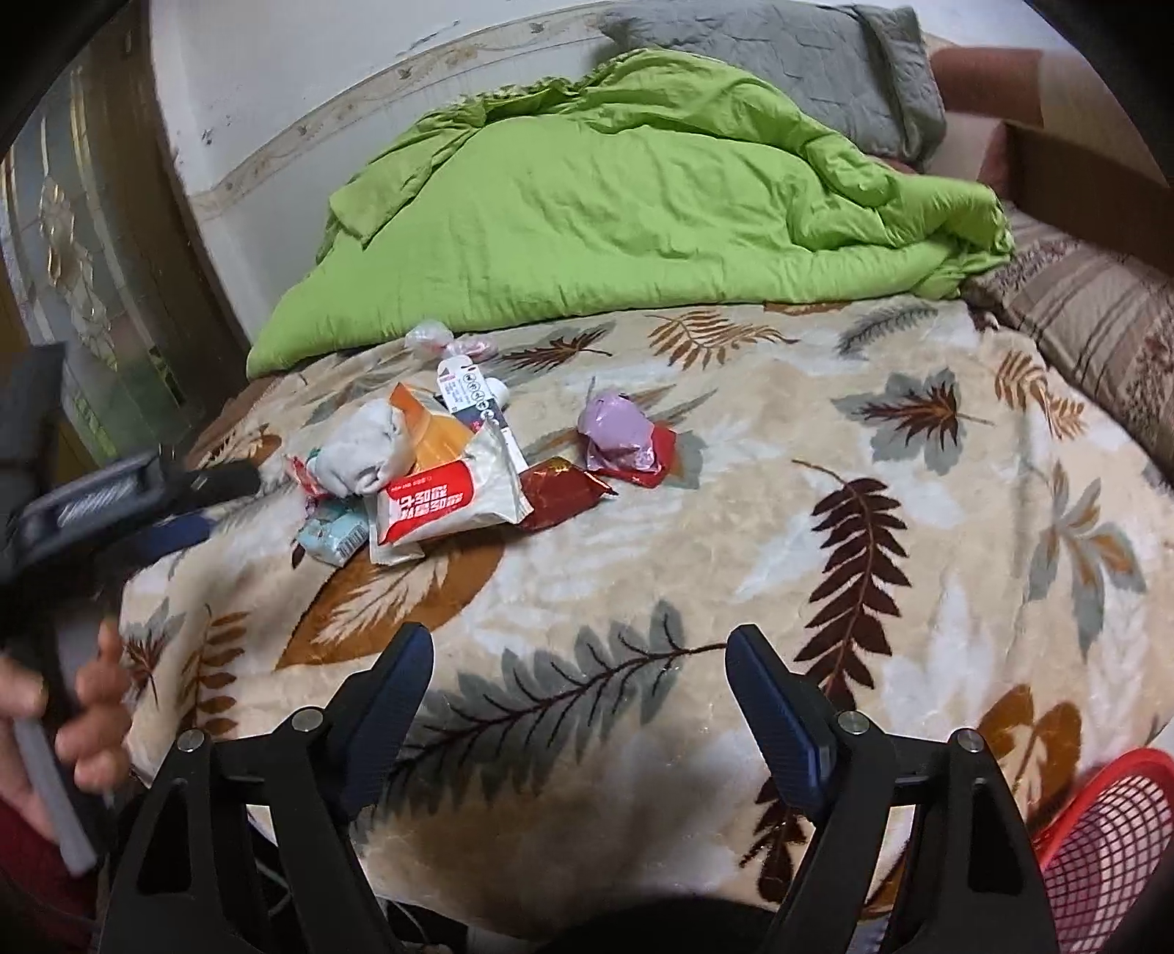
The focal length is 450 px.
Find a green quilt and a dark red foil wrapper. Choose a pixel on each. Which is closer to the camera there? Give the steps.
Green quilt: pixel (662, 180), depth ≈ 51.7 cm
Dark red foil wrapper: pixel (556, 488), depth ≈ 26.6 cm
Compare the depths: 26.6 < 51.7
Closer: dark red foil wrapper
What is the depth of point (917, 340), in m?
0.354
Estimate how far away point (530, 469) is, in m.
0.269
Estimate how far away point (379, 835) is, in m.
0.155
